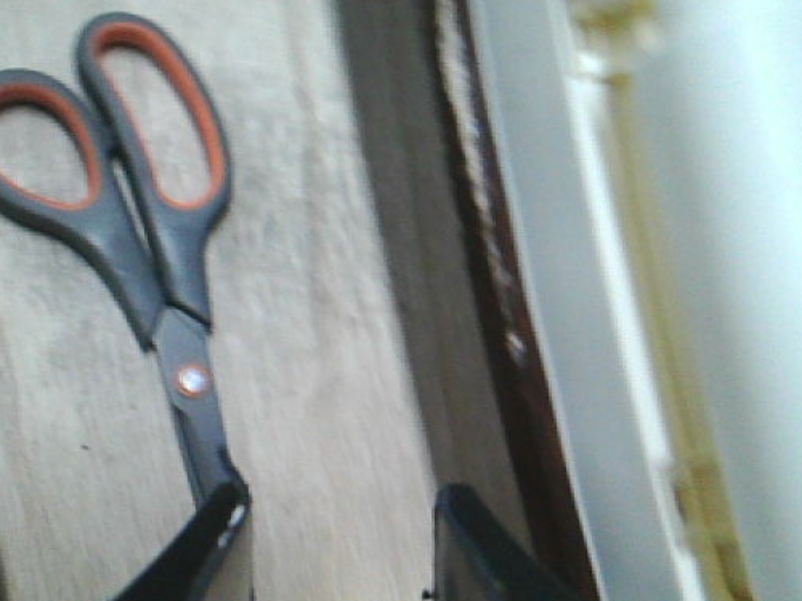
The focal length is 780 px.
[request] Side of the scissors at (119, 199) with respect to the end effector: left or right?
A) left
B) right
[reply] A)
[request] How far must I push the gripper forward so the fingertips line up with the scissors at (119, 199)?
A) 5 inches
B) 8 inches
C) 14 inches
[reply] A)
[request] How much up-down offset separates the scissors at (119, 199) from the TCP's approach line in the tool frame?
A) 1 inch up
B) 1 inch down
[reply] A)
